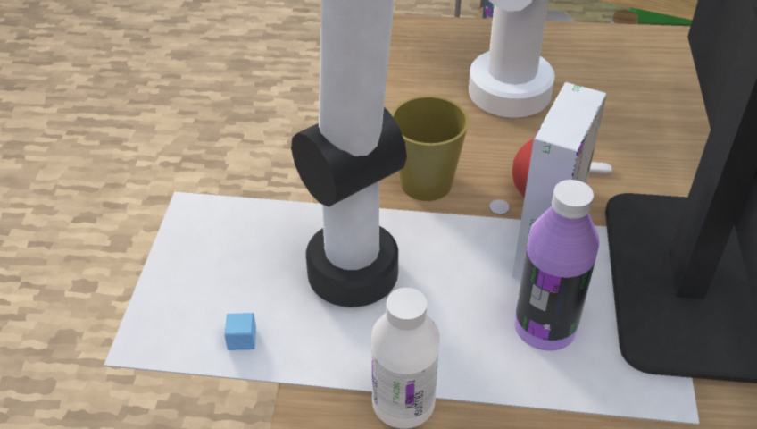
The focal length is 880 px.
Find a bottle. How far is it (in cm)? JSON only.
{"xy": [557, 269], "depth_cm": 70.2}
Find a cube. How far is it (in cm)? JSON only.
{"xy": [240, 331], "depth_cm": 76.3}
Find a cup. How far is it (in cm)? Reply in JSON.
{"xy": [430, 159], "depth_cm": 86.1}
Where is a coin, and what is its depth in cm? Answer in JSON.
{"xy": [499, 207], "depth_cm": 90.4}
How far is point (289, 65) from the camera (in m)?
2.140
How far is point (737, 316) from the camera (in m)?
0.790
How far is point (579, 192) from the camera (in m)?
0.681
